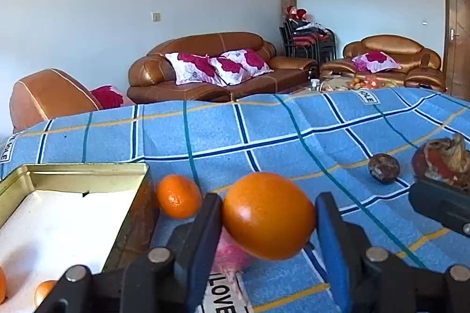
The span of the large orange at (267, 214) from edge to edge is 3.8 cm.
Going straight from the tray at (101, 208) to the large orange at (267, 214) covers 24.2 cm.
From where the picture was taken, the tray at (101, 208) is about 26.0 cm away.
